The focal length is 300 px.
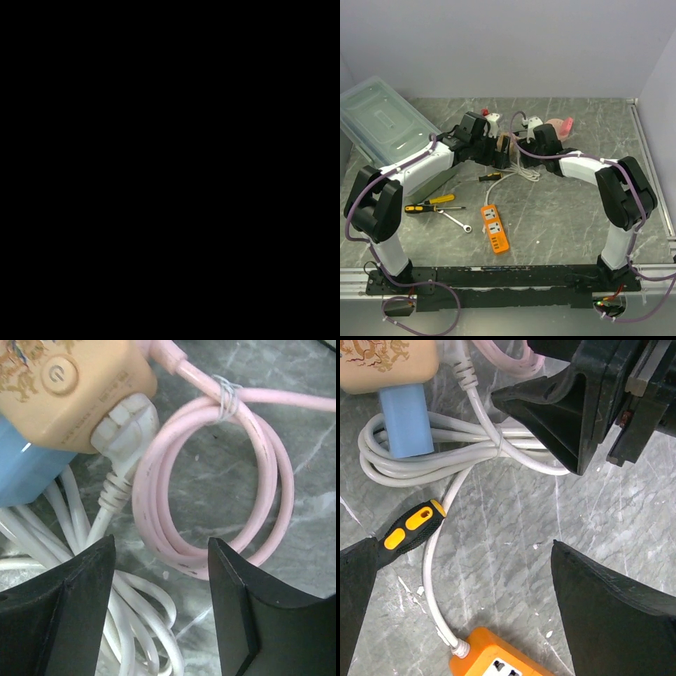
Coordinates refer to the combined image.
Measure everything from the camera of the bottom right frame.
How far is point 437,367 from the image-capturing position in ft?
0.532

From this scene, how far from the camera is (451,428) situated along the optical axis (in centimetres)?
22.7

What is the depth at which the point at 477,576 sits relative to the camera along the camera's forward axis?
0.883 ft

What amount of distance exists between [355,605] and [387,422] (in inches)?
4.32

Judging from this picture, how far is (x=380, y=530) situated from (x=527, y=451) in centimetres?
14.0

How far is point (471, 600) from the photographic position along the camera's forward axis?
270 mm

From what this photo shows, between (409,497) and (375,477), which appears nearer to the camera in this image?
(375,477)

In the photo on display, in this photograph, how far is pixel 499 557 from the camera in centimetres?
27.5

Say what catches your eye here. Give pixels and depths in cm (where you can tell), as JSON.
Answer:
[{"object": "screwdriver", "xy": [413, 525], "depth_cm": 21.5}, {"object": "orange power strip", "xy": [494, 663]}]

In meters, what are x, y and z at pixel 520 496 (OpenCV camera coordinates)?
(0.011, -0.010, 0.276)

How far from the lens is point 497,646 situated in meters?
0.254

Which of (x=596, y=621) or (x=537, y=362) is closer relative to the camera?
(x=596, y=621)

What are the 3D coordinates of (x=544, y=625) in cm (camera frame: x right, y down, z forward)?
(3.5, 11.8, 30.6)

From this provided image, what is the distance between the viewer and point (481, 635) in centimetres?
26.5

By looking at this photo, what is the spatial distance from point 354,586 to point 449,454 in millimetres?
130

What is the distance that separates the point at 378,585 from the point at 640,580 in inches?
10.96

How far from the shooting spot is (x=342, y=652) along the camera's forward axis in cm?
10.6

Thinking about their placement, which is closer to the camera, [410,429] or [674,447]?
[410,429]
